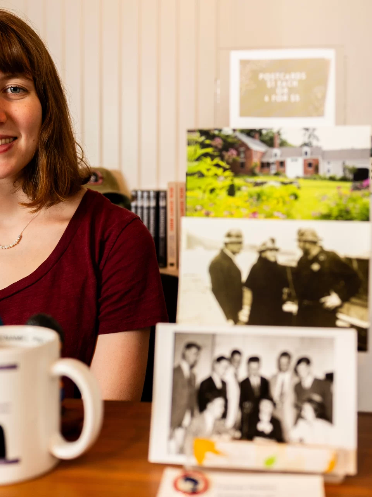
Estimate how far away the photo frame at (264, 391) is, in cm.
56.2
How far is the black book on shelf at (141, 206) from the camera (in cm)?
260.9
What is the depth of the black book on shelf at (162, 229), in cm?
256.4
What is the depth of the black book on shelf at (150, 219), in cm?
259.0
